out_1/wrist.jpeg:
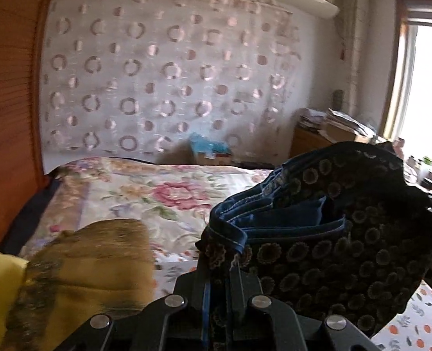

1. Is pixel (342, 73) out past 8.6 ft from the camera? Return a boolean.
false
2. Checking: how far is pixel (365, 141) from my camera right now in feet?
5.3 ft
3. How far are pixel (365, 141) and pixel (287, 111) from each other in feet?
2.5 ft
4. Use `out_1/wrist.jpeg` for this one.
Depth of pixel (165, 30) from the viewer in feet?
5.2 ft
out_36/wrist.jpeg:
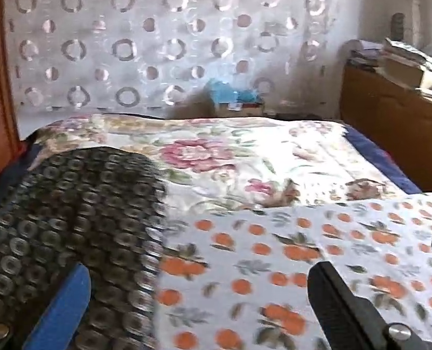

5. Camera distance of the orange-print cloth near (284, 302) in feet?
0.9 ft
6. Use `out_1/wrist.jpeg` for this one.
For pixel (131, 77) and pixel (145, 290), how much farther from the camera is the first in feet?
4.7 ft
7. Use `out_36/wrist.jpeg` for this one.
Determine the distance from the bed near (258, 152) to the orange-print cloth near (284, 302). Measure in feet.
3.0 ft
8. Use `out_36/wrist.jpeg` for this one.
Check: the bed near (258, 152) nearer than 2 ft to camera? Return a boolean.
false
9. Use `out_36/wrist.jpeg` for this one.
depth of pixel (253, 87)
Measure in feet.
6.7 ft
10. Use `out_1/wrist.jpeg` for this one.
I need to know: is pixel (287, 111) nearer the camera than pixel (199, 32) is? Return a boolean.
false
